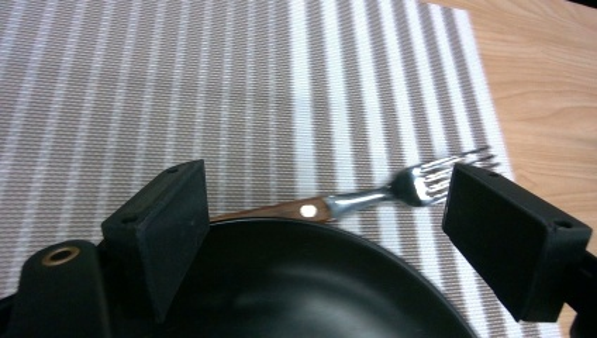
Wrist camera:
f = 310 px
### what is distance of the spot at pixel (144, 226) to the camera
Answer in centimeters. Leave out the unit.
6.3

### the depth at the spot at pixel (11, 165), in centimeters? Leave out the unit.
12.9

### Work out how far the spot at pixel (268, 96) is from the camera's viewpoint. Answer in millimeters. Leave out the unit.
173

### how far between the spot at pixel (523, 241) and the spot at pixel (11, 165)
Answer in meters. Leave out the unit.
0.185

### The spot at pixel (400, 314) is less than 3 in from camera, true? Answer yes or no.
No.

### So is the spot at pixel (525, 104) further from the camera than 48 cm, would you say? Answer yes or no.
No.

